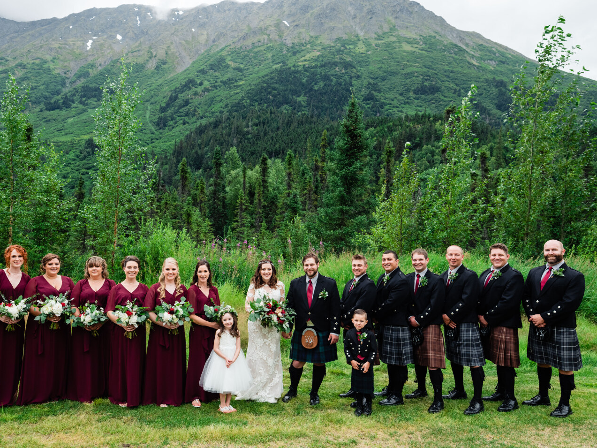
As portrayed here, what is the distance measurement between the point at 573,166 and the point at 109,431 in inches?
616

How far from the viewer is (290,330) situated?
275 inches

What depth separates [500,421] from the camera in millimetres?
6569

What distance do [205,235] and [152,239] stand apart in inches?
1707

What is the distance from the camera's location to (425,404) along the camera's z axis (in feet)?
23.9

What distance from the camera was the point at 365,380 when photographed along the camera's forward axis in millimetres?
6707

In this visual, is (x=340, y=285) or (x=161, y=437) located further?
(x=340, y=285)

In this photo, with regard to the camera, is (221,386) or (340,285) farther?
(340,285)

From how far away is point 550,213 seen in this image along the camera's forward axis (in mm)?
15944

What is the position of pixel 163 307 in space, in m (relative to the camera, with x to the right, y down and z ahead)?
(-2.06, 1.27, 6.36)

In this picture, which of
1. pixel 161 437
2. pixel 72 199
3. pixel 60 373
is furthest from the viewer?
pixel 72 199

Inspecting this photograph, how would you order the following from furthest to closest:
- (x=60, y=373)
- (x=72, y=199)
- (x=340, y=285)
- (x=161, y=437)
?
(x=72, y=199) > (x=340, y=285) > (x=60, y=373) > (x=161, y=437)

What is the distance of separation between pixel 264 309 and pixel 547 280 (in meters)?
4.31

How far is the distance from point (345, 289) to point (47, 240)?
1365 cm

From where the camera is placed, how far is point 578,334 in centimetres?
1208

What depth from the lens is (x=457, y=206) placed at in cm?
1455

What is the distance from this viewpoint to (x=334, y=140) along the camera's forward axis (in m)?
28.5

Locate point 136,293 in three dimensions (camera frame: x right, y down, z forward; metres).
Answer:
(-2.58, 1.10, 6.62)

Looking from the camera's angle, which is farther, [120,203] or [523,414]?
[120,203]

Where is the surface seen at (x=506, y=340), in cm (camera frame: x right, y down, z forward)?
(312, 178, 692)

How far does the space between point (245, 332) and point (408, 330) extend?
17.8 feet

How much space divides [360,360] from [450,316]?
159cm

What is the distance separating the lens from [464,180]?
14458mm
